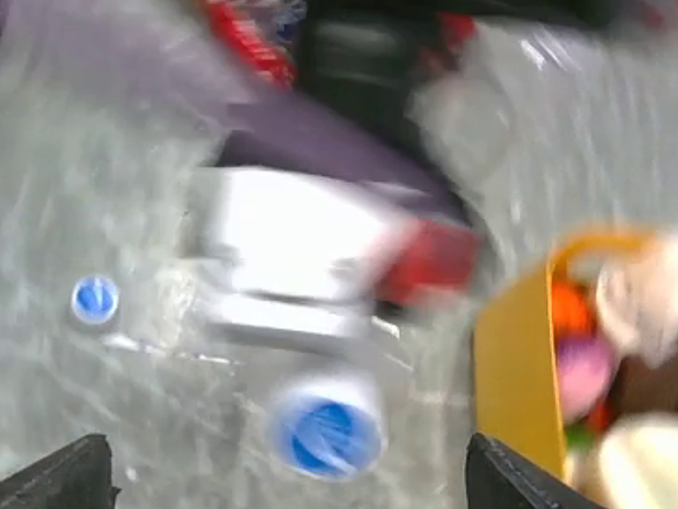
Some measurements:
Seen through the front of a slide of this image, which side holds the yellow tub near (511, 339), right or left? Right
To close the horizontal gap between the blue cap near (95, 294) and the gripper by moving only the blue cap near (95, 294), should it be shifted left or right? Right
